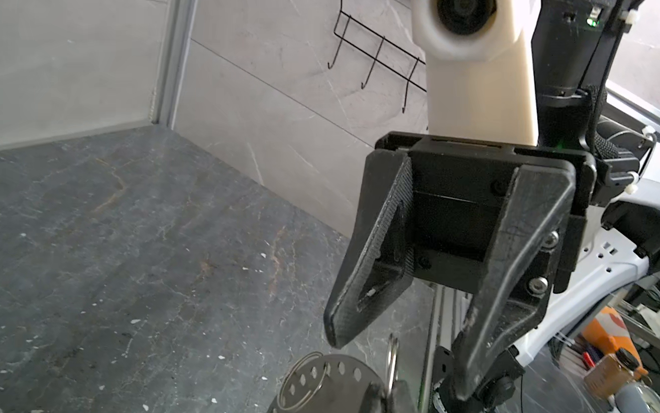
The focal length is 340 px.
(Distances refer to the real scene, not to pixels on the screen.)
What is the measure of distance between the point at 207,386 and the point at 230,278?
0.163 m

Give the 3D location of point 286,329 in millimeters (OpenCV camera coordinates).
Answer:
(-58, 164, 499)

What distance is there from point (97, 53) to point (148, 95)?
144 mm

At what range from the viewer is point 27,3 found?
1.828ft

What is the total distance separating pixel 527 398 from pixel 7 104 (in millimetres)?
943

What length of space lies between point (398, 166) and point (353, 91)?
601 millimetres

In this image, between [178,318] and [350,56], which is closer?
[178,318]

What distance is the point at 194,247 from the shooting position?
565 millimetres

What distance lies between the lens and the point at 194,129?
0.872 meters

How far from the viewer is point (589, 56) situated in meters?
0.158

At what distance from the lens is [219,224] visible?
0.630 metres

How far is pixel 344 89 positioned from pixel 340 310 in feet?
2.141

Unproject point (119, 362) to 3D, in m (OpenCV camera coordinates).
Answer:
(-0.216, 0.154, 0.396)

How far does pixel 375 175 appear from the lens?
13.7 centimetres

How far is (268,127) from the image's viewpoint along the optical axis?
2.637 feet

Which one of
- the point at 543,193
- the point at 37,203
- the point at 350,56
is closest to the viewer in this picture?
the point at 543,193

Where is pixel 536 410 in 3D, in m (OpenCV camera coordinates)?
(0.360, 0.333, 0.528)

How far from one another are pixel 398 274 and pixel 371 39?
0.608 meters

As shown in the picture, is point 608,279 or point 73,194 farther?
point 73,194

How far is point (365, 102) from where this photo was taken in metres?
0.700

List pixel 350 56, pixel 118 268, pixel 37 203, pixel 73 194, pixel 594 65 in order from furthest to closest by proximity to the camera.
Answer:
1. pixel 350 56
2. pixel 73 194
3. pixel 37 203
4. pixel 118 268
5. pixel 594 65

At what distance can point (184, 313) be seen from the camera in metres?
0.467
